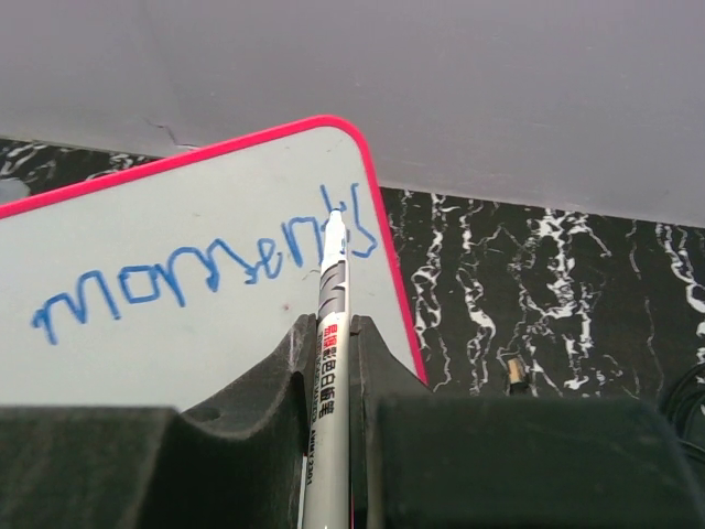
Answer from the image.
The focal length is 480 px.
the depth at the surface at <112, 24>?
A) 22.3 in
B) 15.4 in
A)

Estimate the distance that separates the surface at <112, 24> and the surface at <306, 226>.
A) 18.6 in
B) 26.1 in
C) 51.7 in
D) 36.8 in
A)

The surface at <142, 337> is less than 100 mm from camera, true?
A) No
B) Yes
A)

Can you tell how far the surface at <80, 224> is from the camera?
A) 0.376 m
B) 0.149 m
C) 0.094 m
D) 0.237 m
D)

